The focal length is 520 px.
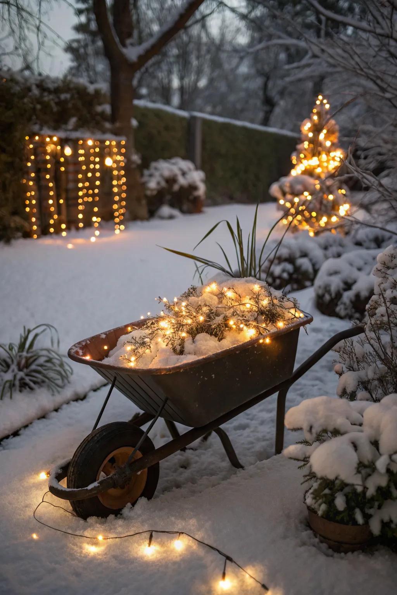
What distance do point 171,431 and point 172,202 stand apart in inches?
305

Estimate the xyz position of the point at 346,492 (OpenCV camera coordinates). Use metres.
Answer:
(0.52, 0.69, 1.84)

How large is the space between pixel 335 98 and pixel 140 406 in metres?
6.76

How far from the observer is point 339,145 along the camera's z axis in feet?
26.1

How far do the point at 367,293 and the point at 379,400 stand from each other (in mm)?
2294

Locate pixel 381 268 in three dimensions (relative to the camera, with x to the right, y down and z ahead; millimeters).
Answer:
(915, -147, 2613)

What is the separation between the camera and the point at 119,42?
798cm

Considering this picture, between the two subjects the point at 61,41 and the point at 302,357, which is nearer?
the point at 302,357

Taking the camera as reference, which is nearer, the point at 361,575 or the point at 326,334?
the point at 361,575

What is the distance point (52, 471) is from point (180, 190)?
824 centimetres

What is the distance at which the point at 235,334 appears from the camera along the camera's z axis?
2.34 meters

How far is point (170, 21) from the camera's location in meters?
7.48

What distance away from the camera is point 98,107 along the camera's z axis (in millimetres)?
7438

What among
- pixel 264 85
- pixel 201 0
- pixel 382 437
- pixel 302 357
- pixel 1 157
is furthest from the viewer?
pixel 264 85

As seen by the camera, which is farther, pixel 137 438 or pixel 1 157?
pixel 1 157

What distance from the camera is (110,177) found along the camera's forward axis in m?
7.58

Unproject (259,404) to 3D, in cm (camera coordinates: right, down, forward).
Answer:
(40, 70, 339)

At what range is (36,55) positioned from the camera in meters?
5.75

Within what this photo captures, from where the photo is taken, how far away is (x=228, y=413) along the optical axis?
2.34 m

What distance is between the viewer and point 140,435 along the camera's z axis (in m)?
2.22

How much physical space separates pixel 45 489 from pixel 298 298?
12.0 ft

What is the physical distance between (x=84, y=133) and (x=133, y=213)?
1815 mm

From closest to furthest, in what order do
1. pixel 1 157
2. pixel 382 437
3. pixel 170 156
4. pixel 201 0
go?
pixel 382 437
pixel 1 157
pixel 201 0
pixel 170 156
